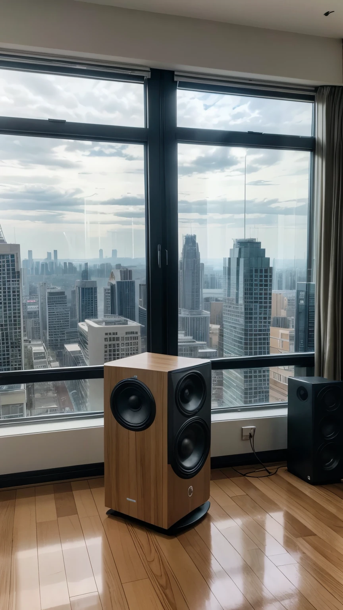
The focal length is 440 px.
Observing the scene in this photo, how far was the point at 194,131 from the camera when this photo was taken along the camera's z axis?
114 inches

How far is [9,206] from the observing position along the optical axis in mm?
2639

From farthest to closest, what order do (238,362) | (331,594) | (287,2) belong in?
(238,362) → (287,2) → (331,594)

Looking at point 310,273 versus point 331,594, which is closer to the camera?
point 331,594

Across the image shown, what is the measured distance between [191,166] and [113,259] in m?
0.81

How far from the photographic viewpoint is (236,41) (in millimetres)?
2803

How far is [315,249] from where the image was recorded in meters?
3.12

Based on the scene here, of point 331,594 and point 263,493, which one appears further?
point 263,493

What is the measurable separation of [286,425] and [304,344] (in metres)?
0.60

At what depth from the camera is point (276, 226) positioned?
3.14 meters

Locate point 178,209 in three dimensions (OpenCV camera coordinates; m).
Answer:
(0.05, -0.63, 2.92)

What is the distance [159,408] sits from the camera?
2090 millimetres

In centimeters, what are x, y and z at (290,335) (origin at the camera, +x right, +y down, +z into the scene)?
(87, 22, 323)

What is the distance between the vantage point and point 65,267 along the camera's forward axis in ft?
9.02

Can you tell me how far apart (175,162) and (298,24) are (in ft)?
3.78

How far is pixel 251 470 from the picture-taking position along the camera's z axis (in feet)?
9.57

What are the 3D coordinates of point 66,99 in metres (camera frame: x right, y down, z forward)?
(-0.63, -1.24, 2.67)

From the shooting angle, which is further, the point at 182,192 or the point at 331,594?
the point at 182,192

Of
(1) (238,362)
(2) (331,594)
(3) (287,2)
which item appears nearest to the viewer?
(2) (331,594)

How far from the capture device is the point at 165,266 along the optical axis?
289 centimetres

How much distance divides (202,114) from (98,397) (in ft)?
6.50

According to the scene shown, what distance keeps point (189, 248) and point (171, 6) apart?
1410 mm

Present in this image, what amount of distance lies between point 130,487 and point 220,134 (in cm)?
223
